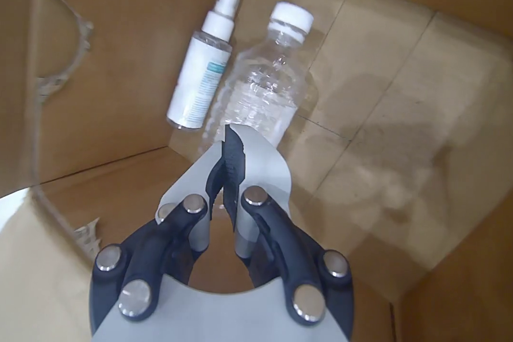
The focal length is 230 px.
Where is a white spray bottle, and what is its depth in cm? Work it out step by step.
Location: (204, 66)
Endpoints: (187, 50), (227, 63)
Apparent size = sqrt((227 - 187)^2 + (63 - 50)^2) = 42 px
Real size ≈ 3.9 cm
Distance from the camera = focal length * real size / apparent size = 230 * 3.9 / 42 = 21.4 cm
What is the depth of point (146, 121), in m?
0.236
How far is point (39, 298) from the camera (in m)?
0.138
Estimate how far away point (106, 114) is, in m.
0.194
